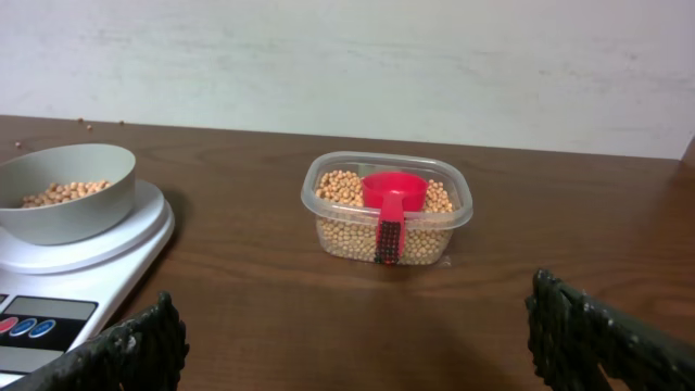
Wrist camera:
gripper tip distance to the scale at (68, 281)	295mm
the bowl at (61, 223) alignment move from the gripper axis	left by 226mm / down by 66mm
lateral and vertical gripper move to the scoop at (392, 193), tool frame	right by 43mm / down by 64mm
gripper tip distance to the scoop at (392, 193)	238mm
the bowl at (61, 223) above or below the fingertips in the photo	above
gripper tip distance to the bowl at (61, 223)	290mm
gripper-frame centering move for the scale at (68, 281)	left by 225mm / down by 112mm
